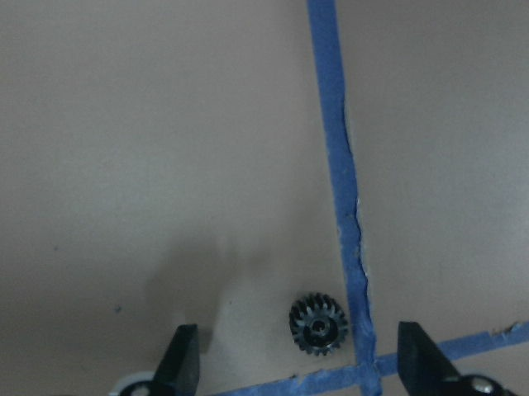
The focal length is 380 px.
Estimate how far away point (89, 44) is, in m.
0.130
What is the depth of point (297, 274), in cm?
15.2
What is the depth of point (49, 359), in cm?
14.8
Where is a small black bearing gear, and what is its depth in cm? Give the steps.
Location: (319, 324)
Edge pixels: (305, 294), (330, 352)
Size in the image = sqrt((330 - 305)^2 + (352 - 294)^2) = 63 px
True size: about 2.4 cm
Distance = focal length * true size / size in the image = 380 * 2.4 / 63 = 14.5 cm
